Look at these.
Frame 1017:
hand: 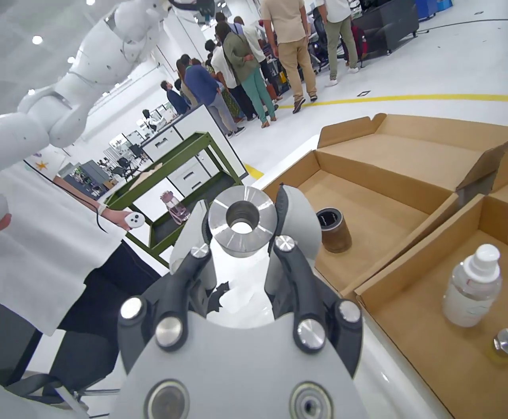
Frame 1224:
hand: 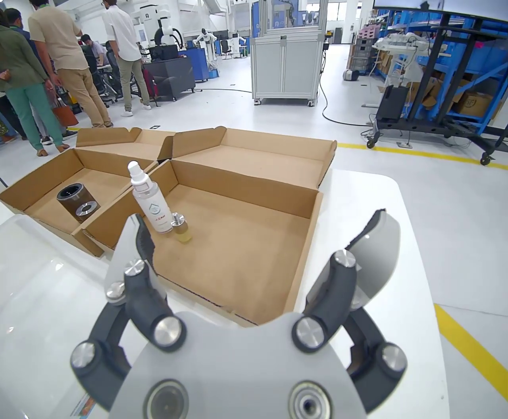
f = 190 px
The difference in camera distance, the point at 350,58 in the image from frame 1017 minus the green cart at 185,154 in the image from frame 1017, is 179.2 centimeters.
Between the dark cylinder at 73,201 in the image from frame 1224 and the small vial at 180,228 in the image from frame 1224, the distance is 22.1 centimeters.
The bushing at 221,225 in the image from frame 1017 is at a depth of 10.5 centimeters.
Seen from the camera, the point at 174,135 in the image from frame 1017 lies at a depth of 206.2 centimeters.
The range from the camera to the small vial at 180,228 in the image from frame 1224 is 31.2 centimeters.
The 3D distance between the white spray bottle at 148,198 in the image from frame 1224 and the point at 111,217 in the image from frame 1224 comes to 9.0 centimeters.
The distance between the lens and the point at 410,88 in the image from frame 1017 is 168.2 centimeters.
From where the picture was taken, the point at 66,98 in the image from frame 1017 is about 42.5 centimeters away.
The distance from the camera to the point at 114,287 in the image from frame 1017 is 64.5 centimeters.
